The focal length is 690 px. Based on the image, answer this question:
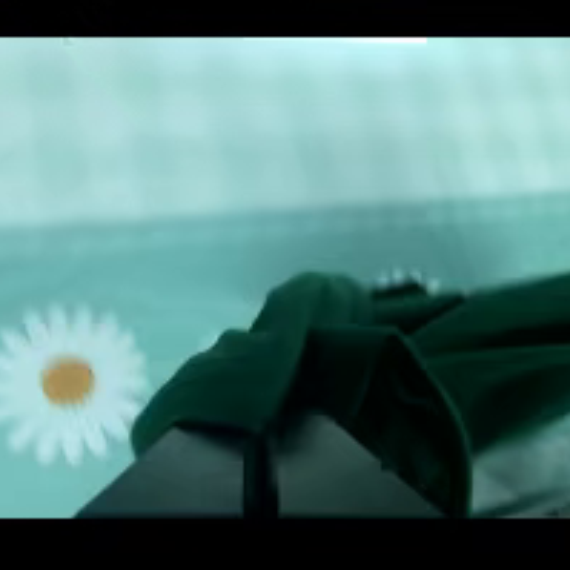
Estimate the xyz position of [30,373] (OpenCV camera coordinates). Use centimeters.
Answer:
(-18.1, 6.3, 48.4)

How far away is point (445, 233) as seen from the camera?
68.1 centimetres

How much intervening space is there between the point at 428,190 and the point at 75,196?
1.123ft

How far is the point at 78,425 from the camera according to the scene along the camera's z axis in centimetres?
48.9

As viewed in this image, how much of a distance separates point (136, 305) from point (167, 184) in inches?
4.34

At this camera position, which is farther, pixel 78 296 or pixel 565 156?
pixel 565 156

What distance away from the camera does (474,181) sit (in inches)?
28.27

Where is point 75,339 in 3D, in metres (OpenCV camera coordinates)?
(-0.154, 0.040, 0.504)

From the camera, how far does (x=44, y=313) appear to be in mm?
500

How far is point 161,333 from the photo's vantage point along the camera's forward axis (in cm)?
53.4

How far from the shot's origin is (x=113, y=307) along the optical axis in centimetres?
52.4

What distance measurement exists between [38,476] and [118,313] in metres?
0.131

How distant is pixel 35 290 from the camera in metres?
0.503

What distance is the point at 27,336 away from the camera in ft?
1.609

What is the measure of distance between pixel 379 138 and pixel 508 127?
0.568ft

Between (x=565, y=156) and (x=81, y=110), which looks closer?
(x=81, y=110)

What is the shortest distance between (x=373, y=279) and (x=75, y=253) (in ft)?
0.871

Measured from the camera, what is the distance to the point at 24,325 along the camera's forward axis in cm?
49.2

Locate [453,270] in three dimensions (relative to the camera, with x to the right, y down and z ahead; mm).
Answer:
(164, -14, 674)

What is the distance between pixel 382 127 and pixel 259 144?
140 mm
